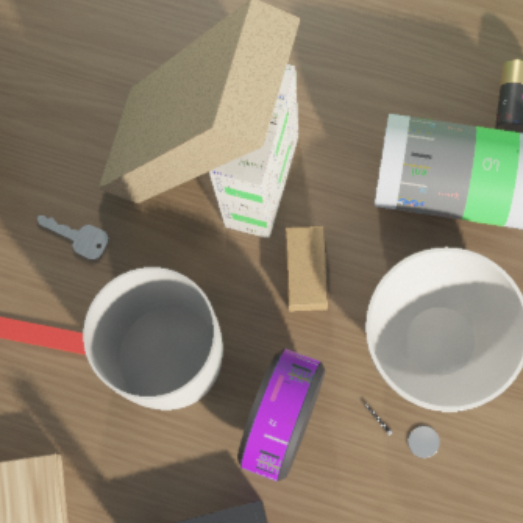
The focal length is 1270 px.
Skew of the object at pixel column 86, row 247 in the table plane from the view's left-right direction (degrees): 26 degrees
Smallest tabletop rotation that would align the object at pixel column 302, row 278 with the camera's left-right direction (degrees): 88 degrees
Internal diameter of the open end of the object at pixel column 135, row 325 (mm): 81 millimeters
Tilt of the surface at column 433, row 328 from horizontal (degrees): 0 degrees
